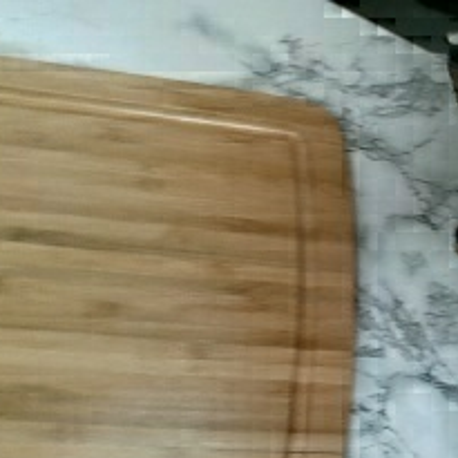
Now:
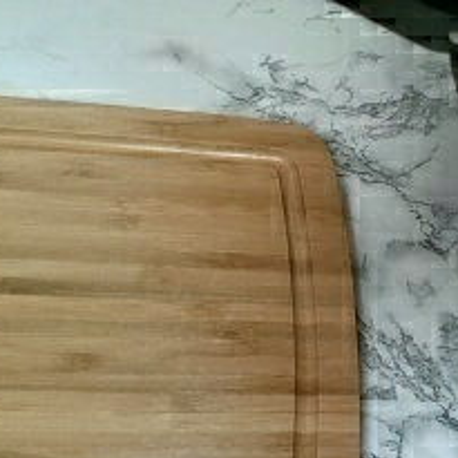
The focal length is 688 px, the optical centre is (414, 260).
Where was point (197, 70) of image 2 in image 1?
[220, 44]
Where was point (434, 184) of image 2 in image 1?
[433, 163]
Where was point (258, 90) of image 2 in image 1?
[276, 66]
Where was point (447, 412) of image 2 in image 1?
[429, 371]
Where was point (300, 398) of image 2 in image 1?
[300, 352]
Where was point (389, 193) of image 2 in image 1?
[392, 169]
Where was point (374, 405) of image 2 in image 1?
[364, 362]
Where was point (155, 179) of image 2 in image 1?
[178, 147]
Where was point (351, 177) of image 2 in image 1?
[358, 153]
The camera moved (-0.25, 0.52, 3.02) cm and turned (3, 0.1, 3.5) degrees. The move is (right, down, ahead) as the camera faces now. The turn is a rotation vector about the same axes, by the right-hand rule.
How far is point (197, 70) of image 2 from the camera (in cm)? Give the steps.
Same point in image 1: (220, 44)
Lens distortion: small
Corrected for the turn = (220, 44) rotated by (-3, -0.1, -3.5) degrees = (210, 95)
Disparity in y = 95 - 70 = 25 px
Pixels from centre = 95 - 260 = -165 px
Depth = (focal length * move down - pixels from centre * move ahead) / disparity = (688 * 0.52 - (-165) * 3.02) / 25 = (357.76 - (-498.3)) / 25 = 856.06 / 25 = 34.2 cm
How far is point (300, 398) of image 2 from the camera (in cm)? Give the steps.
Same point in image 1: (300, 352)
Lens distortion: small
Corrected for the turn = (300, 352) rotated by (-3, -0.1, -3.5) degrees = (305, 396)
Disparity in x = 305 - 300 = 5 px, too small to triangulate
Depth by eye: about 27.6 cm
